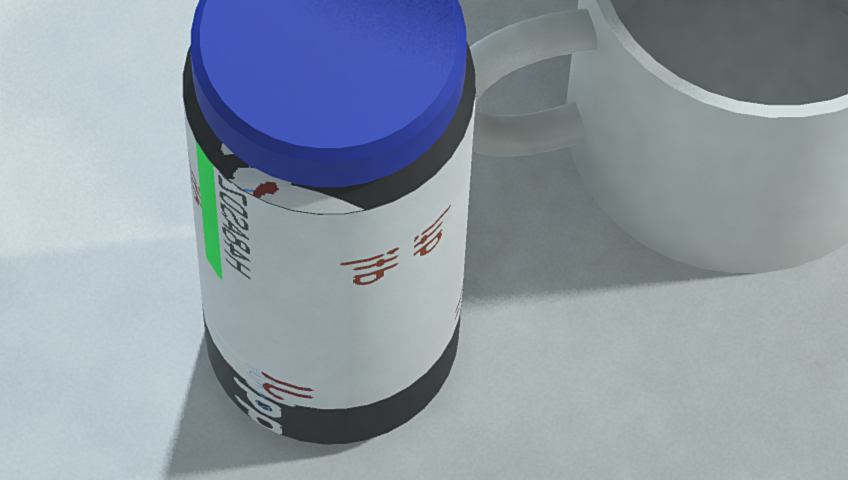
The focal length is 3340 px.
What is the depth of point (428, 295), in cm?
73.5
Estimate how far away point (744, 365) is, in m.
0.805
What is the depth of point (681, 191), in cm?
78.6
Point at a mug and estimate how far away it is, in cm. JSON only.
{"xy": [686, 137], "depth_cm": 76.3}
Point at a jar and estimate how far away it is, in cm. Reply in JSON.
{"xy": [330, 205], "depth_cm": 67.9}
